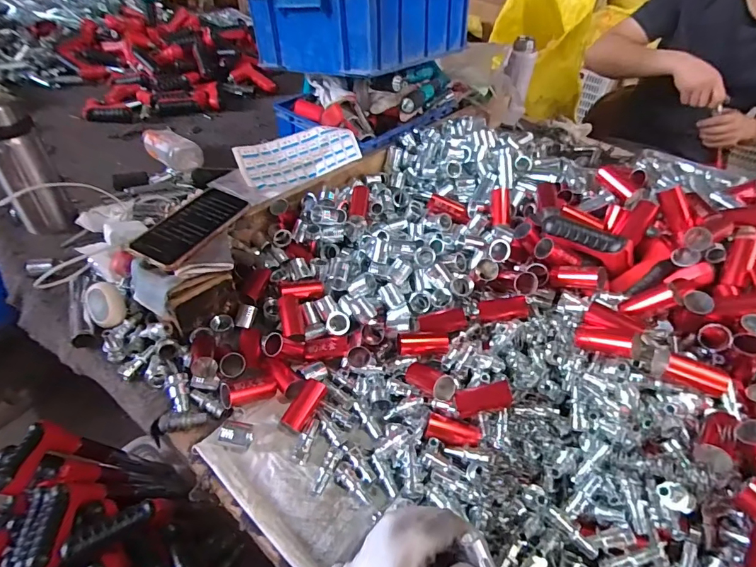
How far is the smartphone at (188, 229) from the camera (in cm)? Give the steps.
Edges: (147, 259), (234, 195)
True span parallel to the image plane ~ 14.6 cm
Span in the image = sqrt((234 - 147)**2 + (259 - 195)**2) = 108 px
Focal length ~ 430 px
Depth = focal length * true span / span in the image = 430 * 14.6 / 108 = 58.1 cm
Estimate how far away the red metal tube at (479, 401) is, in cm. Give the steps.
Edges: (454, 406), (511, 392)
True span parallel to the image plane ~ 6.4 cm
Span in the image = sqrt((511 - 454)**2 + (406 - 392)**2) = 59 px
Depth = focal length * true span / span in the image = 430 * 6.4 / 59 = 46.6 cm
